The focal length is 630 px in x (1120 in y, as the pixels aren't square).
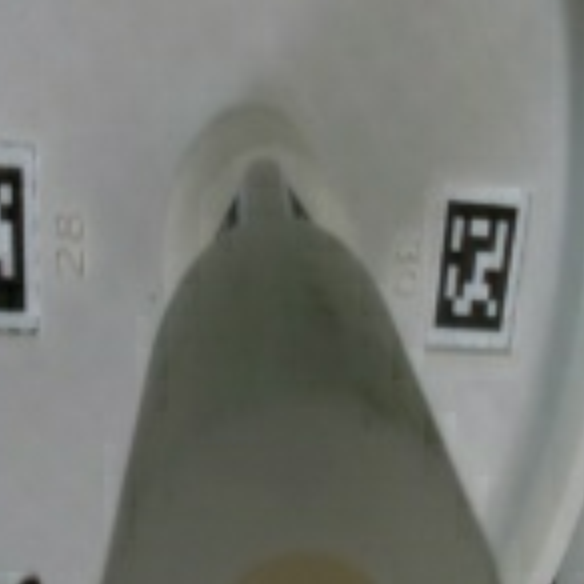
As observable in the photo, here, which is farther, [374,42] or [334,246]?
[374,42]

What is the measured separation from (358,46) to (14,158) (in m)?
0.08

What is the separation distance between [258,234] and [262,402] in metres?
0.03

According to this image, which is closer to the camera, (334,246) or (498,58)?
(334,246)

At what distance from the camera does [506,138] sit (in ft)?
0.54

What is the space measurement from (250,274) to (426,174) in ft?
0.31

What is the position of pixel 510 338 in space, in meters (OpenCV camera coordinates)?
(0.060, 0.007, 0.177)

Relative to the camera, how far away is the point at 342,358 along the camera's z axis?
62mm

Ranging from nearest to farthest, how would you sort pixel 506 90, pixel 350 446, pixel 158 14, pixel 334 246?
1. pixel 350 446
2. pixel 334 246
3. pixel 158 14
4. pixel 506 90

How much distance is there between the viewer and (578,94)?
0.17m

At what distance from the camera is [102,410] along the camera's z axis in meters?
0.15

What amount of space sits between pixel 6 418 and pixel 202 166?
58 mm

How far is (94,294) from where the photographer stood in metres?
0.15

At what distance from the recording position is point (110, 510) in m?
0.16

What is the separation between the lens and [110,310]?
0.494 feet

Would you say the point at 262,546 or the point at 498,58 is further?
the point at 498,58

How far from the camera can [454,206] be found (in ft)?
0.54

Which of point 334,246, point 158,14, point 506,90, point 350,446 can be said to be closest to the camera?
point 350,446

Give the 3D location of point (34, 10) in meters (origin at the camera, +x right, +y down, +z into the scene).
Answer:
(-0.056, -0.034, 0.135)

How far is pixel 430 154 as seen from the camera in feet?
0.53

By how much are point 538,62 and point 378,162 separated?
0.142 feet

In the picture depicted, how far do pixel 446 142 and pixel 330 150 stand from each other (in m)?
0.03

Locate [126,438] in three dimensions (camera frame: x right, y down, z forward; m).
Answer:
(-0.042, 0.021, 0.158)
